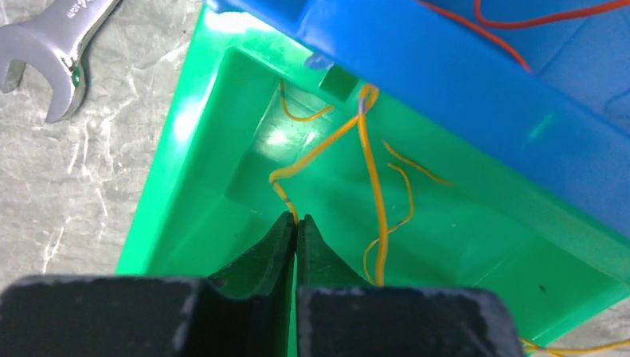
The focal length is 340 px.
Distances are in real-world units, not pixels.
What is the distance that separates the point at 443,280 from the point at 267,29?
166 mm

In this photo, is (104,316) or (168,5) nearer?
(104,316)

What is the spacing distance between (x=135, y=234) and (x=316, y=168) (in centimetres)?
9.0

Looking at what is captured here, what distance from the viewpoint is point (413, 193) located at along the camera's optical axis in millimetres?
170

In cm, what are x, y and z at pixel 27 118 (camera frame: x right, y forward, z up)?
(-16.7, 19.6, 3.5)

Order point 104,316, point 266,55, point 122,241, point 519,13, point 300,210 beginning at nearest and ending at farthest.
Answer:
point 104,316, point 266,55, point 519,13, point 300,210, point 122,241

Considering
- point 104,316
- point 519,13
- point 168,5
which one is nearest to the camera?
point 104,316

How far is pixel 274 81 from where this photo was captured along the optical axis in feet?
0.483

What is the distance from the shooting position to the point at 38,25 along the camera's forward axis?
161mm

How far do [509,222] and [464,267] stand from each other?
1.34 inches

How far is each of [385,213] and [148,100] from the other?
136mm

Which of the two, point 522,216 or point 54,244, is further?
point 54,244

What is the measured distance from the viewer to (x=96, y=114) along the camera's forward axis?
186 mm

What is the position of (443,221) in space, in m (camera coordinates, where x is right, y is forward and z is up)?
(0.065, 0.174, -0.022)

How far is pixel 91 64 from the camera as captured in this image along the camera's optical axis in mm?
173

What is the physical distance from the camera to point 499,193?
0.267 ft

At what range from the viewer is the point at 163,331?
31 mm

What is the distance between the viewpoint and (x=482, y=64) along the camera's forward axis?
0.135 ft

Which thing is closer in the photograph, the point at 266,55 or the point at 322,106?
the point at 266,55

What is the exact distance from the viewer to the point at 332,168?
172mm

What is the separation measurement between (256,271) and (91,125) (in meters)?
0.162

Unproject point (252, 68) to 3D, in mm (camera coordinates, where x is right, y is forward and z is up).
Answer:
(-18, 102, 32)

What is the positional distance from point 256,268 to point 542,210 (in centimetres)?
7.0
